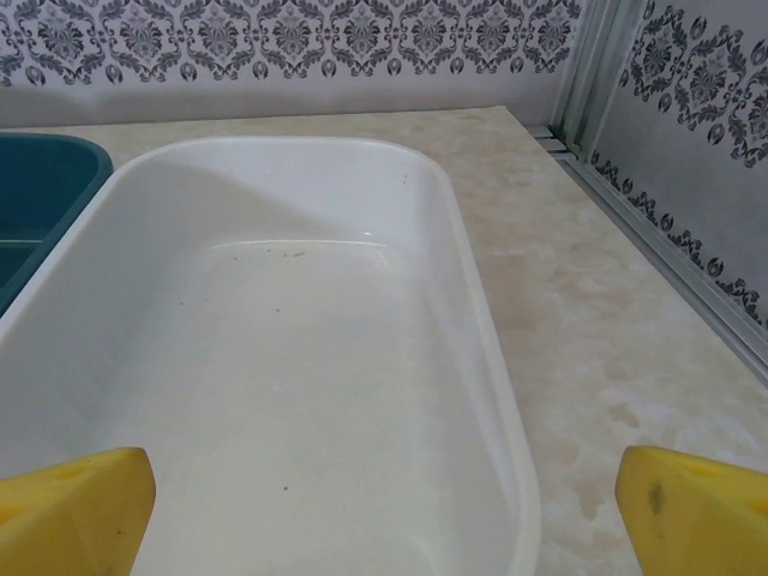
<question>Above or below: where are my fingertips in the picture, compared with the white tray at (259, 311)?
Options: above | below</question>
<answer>below</answer>
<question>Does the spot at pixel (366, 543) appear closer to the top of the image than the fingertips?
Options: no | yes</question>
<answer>no</answer>
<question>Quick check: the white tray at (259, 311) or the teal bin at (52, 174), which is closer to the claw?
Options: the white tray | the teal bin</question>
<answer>the white tray</answer>
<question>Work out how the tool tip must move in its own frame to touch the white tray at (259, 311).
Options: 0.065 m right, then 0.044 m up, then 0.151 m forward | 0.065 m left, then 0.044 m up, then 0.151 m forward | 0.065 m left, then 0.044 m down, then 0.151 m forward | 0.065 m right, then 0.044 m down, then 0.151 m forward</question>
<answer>0.065 m left, then 0.044 m down, then 0.151 m forward</answer>
